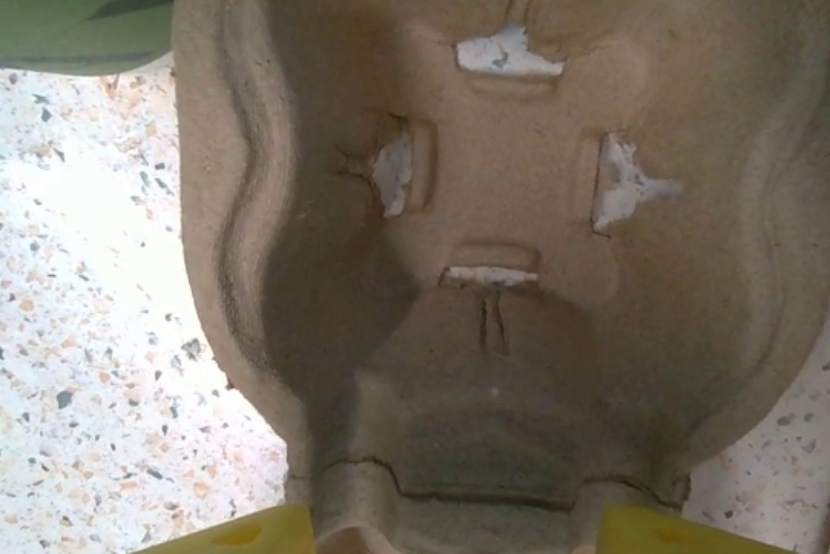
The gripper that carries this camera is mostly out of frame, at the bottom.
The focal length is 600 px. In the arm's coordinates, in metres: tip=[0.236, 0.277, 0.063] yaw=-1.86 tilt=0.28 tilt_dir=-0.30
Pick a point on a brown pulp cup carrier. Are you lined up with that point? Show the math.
Brown pulp cup carrier: pixel (499, 347)
Where the gripper would land: (454, 504)
Offset right in the image ≈ 0.009 m
Offset up in the image ≈ 0.023 m
Image right, in the arm's axes = (cos(yaw), sin(yaw)) = (cos(-1.86), sin(-1.86)) = (-0.285, -0.958)
Image up, in the arm's axes = (-sin(yaw), cos(yaw)) = (0.958, -0.285)
Move = offset right * image right + offset up * image up = 0.009 * (-0.285, -0.958) + 0.023 * (0.958, -0.285) = (0.019, -0.015) m
Goal = tip + move = (0.236, 0.277) + (0.019, -0.015) = (0.255, 0.262) m
Length of the move = sqrt(0.019^2 + (-0.015)^2) = 0.024 m
Lined up (within 0.02 m)? 0.024 >= 0.02, so no
